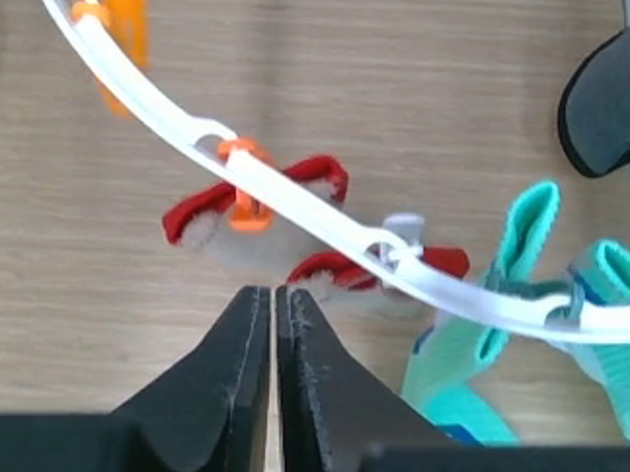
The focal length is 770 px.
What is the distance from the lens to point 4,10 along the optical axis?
0.622 meters

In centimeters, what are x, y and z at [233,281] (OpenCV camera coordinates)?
(-6.2, 3.4, 57.9)

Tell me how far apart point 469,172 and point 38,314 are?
0.348 m

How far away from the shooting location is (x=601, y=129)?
0.558 metres

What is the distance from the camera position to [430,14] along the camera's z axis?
2.081ft

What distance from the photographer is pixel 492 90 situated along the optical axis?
62.1cm

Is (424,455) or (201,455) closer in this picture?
(424,455)

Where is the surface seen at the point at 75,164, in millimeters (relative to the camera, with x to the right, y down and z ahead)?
(-190, -56, 595)

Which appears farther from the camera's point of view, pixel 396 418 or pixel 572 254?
pixel 572 254

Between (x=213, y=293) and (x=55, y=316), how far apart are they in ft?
0.392

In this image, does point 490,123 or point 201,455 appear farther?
point 490,123

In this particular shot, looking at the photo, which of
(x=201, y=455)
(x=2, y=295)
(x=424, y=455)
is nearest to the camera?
(x=424, y=455)

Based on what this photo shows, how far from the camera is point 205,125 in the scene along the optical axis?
0.235 metres

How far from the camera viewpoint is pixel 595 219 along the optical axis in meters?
0.600

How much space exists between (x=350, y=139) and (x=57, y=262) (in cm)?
24.6

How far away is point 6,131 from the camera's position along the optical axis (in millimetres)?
598

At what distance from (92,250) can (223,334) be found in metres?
0.491

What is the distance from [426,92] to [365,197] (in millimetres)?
102

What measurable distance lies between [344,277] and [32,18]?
1.478 ft

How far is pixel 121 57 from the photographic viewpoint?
23.1 centimetres

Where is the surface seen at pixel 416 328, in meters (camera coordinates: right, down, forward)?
(0.075, 0.068, 0.575)

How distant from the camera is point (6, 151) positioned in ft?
1.952

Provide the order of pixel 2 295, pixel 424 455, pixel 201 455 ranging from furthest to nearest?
pixel 2 295
pixel 201 455
pixel 424 455
